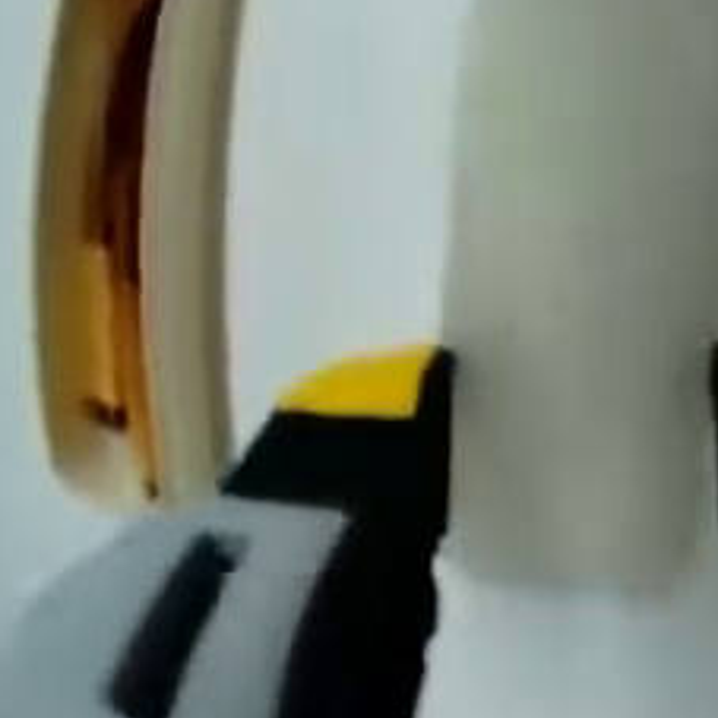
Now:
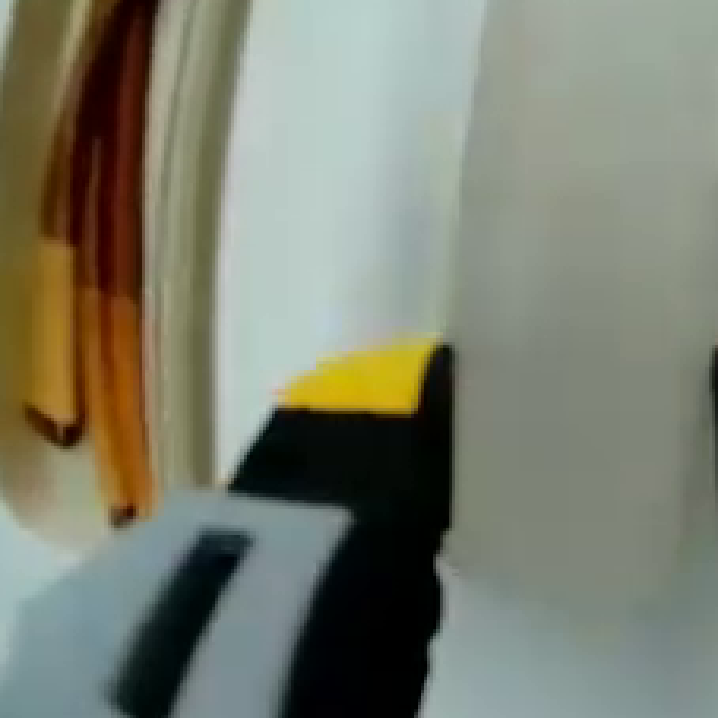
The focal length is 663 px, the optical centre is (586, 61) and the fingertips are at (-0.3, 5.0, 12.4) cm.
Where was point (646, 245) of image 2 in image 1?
[640, 249]
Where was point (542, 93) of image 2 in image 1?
[523, 114]
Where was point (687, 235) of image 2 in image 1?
[681, 239]
